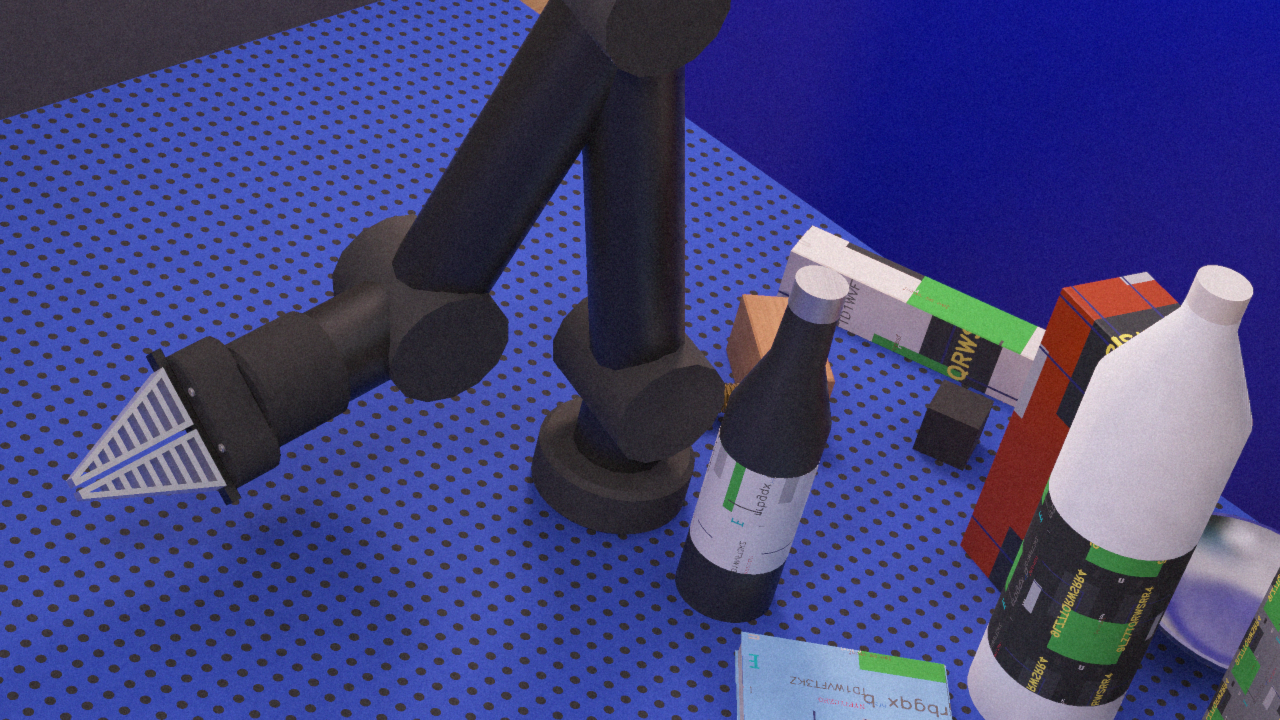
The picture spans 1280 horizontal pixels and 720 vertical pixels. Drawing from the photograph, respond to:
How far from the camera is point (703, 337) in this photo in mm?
1669

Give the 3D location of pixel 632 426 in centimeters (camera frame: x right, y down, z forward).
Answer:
(-0.4, 3.9, 143.8)

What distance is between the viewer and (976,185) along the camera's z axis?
6.941ft

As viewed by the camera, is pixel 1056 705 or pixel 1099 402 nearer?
pixel 1099 402

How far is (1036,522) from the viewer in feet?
4.519

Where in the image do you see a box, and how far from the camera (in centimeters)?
(923,317), 167.7 centimeters

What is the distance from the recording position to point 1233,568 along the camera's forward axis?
1585 millimetres

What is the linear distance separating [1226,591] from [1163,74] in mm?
532

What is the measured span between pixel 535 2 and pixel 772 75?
1027mm

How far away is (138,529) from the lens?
1412 millimetres

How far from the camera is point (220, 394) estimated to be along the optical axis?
4.344 ft

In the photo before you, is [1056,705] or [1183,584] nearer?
[1056,705]

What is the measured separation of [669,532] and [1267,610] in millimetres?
358

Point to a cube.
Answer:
(953, 424)

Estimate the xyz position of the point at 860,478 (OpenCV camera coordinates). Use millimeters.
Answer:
(141, 76, 1587)

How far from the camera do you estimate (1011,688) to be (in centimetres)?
141.4

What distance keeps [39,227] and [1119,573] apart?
2.399 ft

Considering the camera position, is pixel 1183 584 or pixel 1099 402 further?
pixel 1183 584

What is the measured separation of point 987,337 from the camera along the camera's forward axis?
65.53 inches
